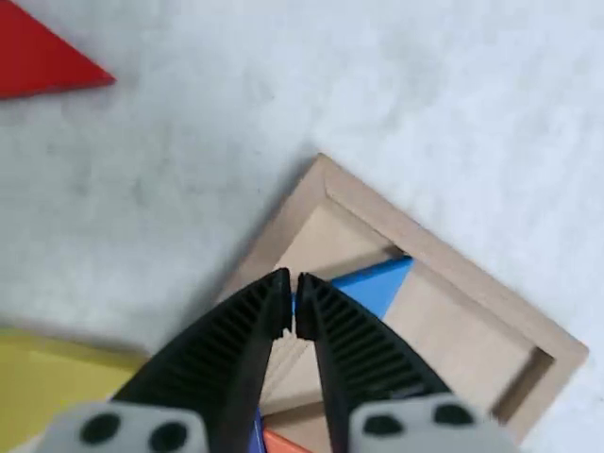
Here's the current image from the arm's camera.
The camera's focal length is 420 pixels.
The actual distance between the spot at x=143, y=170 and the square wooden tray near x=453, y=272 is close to 11 cm.
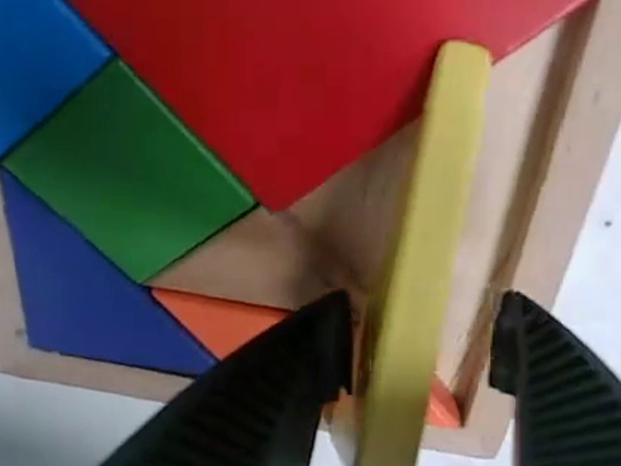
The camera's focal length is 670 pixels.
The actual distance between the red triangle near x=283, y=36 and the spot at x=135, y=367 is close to 9 cm.
